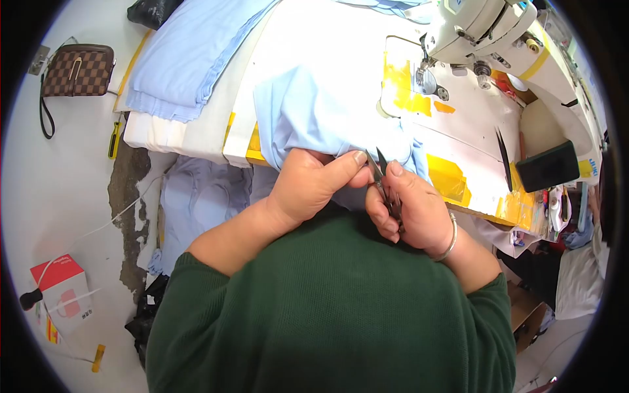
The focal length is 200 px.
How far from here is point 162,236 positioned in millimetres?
615

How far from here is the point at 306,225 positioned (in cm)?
24.7

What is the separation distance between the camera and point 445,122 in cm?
25.3

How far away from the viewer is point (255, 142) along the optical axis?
0.275 m

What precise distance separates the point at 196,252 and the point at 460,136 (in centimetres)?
45.3

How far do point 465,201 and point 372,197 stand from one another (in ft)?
0.643

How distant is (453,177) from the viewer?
253 mm

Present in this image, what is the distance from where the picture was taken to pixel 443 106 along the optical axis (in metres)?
0.252

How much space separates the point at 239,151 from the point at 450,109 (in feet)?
1.143

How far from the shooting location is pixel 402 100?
0.259m

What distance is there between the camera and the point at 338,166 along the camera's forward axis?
18.4cm

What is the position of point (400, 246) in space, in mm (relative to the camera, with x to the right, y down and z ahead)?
(106, 59, 211)

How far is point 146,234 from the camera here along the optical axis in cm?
56.0

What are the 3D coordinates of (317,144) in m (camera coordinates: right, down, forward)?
(0.008, -0.048, 0.186)

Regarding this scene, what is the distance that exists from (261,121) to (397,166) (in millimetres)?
196

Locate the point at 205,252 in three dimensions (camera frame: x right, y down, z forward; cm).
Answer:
(-14.3, 7.9, 24.3)
